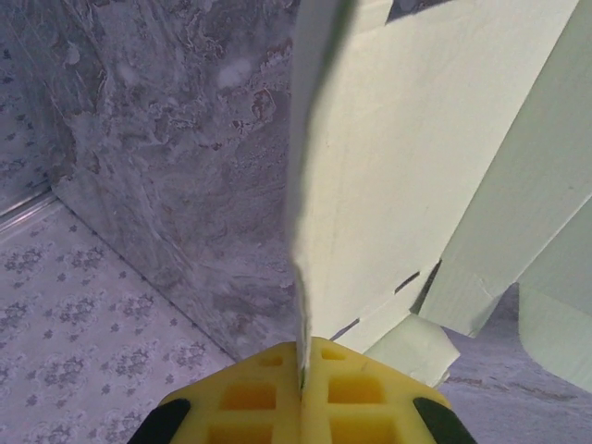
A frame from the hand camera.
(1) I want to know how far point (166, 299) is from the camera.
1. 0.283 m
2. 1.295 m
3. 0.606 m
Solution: 3
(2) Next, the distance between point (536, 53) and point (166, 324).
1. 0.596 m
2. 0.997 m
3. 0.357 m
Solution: 1
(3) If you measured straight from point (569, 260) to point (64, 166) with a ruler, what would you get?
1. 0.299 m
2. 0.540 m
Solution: 2
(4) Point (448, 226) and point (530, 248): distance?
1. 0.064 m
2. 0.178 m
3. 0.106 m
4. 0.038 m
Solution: 4
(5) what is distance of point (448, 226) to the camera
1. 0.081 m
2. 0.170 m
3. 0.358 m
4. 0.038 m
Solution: 2
